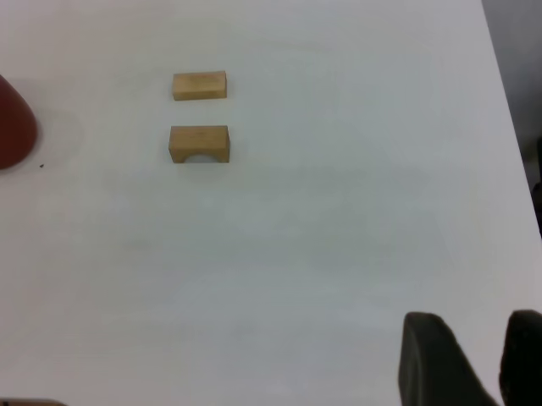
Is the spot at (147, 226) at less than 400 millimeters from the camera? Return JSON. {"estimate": false}
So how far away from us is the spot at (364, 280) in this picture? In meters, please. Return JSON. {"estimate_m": 0.484}
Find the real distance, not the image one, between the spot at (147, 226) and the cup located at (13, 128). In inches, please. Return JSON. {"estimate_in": 6.9}
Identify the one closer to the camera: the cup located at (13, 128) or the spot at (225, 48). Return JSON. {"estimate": "cup located at (13, 128)"}
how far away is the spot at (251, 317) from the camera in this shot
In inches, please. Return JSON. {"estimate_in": 18.5}
